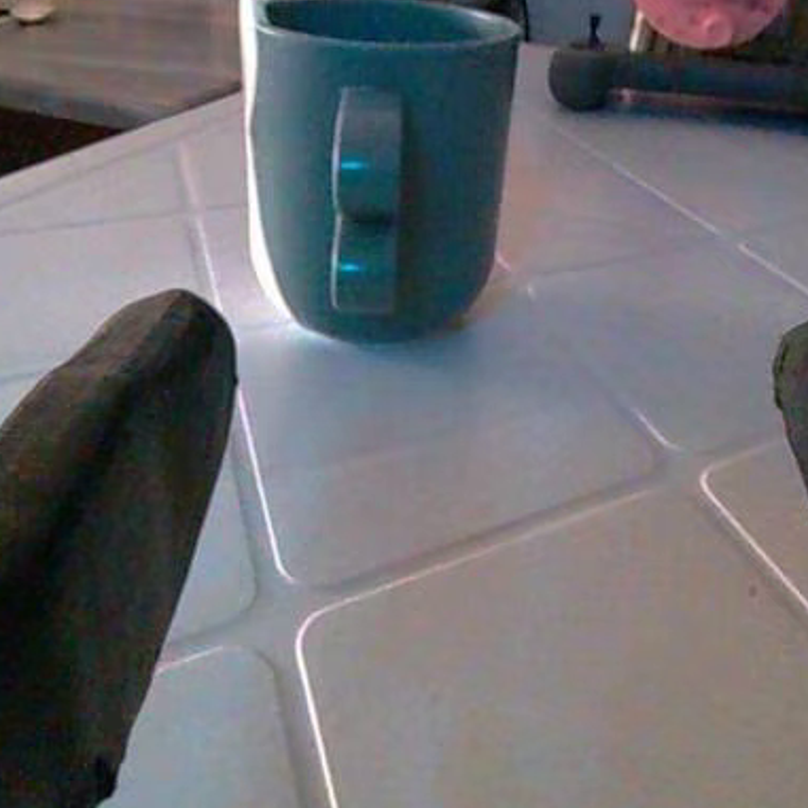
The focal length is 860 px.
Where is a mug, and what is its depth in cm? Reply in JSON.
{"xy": [380, 98], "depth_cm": 20.4}
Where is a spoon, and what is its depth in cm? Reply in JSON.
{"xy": [41, 3], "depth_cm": 75.3}
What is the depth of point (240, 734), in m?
0.135
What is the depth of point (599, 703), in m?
0.142
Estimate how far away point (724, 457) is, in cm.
20.7
